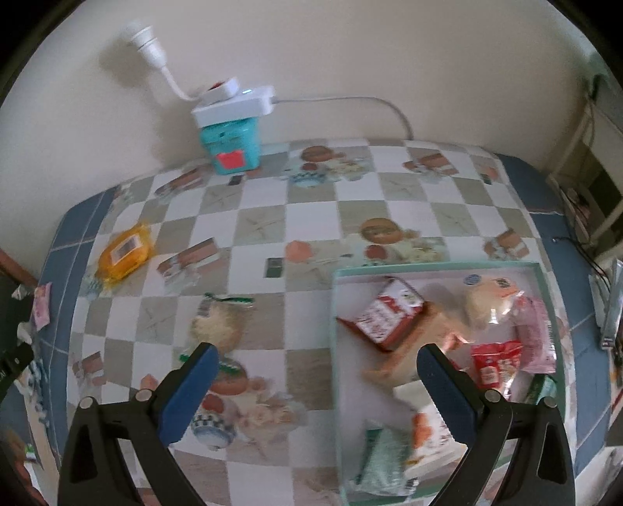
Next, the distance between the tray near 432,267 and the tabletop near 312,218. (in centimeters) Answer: Approximately 16 centimeters.
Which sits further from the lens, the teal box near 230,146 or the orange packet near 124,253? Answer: I'd go with the teal box.
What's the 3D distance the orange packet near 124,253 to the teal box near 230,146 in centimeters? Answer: My estimate is 21 centimeters.
